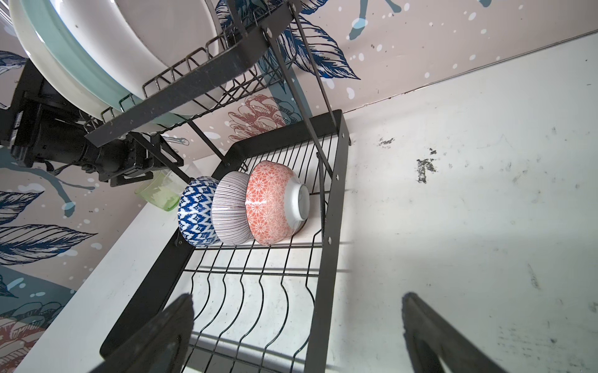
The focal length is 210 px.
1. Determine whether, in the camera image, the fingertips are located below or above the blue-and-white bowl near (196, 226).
In the camera image, the fingertips are below the blue-and-white bowl near (196, 226).
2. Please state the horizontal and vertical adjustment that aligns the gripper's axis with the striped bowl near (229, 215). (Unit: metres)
The alignment correction needed for the striped bowl near (229, 215) in gripper coordinates is 0.093 m to the left and 0.082 m down.
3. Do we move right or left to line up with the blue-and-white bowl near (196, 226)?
That's left.
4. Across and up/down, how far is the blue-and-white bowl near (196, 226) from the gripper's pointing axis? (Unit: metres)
Go 0.154 m to the left and 0.114 m down.
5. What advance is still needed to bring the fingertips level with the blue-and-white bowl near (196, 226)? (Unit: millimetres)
That'd be 201 mm.
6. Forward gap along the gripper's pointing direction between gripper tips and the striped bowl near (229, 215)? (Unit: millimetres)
182 mm along the approach axis.
